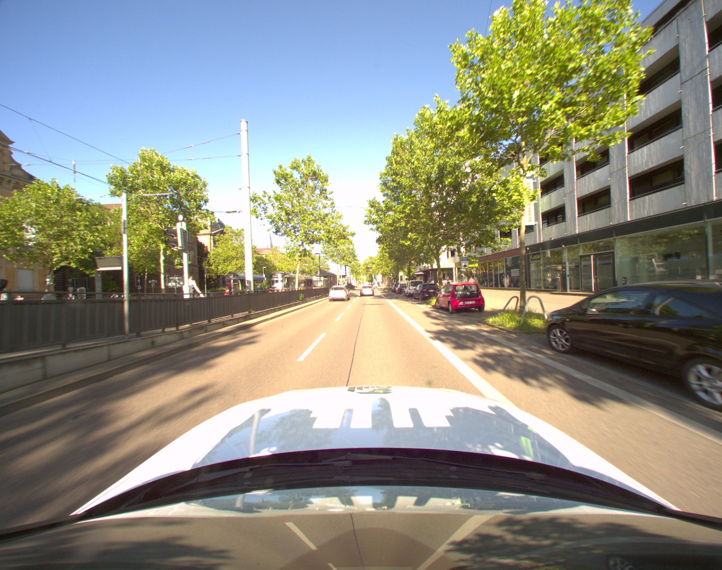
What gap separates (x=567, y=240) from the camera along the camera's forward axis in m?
18.6

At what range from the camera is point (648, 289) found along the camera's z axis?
3.96 metres

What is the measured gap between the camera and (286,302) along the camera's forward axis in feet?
55.8

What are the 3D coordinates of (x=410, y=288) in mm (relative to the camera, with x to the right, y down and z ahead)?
(4598, 483, 28211)

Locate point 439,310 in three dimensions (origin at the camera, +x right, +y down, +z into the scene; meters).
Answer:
(3.89, 1.43, 14.33)

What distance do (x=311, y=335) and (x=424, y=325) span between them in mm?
3940

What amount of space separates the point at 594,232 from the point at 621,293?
15.4m

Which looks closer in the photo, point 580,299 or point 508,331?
point 580,299

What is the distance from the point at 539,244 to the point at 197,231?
93.7ft

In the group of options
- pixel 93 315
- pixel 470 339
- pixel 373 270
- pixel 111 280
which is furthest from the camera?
pixel 373 270

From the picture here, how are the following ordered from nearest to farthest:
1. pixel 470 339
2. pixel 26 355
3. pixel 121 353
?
pixel 26 355
pixel 121 353
pixel 470 339

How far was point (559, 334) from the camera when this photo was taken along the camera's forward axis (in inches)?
222

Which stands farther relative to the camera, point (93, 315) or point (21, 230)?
point (21, 230)

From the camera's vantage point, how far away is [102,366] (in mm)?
4810

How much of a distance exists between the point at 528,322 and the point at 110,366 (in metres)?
9.92

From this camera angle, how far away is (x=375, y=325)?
966 centimetres

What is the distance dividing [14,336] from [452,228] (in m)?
18.6

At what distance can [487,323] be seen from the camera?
940cm

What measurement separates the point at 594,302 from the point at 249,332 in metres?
8.96

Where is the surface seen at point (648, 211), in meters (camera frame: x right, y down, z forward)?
(15.93, -4.03, 15.27)

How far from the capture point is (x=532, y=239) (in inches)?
1029

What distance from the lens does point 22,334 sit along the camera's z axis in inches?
158

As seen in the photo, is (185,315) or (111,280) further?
(111,280)
